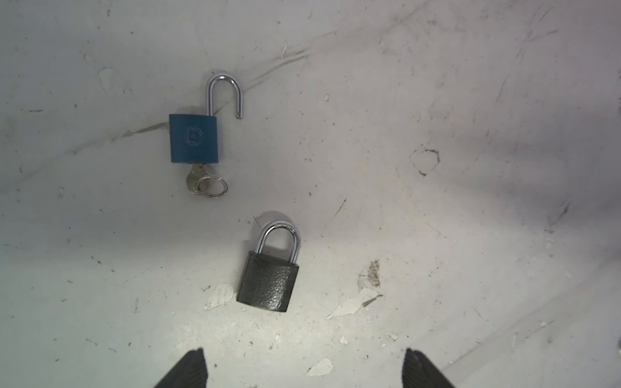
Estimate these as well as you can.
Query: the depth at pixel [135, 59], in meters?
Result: 0.156 meters
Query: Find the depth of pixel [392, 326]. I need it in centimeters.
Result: 20.1 centimeters
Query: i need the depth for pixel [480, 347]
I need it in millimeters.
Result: 224 millimeters
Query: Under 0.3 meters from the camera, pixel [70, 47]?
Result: Yes
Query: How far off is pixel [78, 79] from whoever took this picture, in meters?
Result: 0.149 meters
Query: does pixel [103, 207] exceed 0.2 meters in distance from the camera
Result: No
